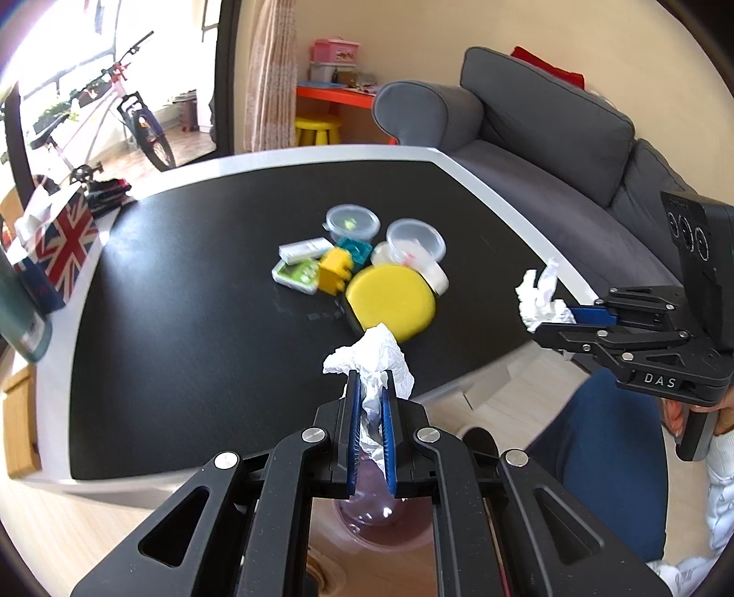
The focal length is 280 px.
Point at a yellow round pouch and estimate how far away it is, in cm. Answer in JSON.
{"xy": [391, 295], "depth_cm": 23.2}
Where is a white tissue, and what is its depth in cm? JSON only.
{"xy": [539, 309], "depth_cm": 16.3}
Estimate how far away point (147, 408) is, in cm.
16.5
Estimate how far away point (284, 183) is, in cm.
40.0
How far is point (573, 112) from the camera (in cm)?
65.7
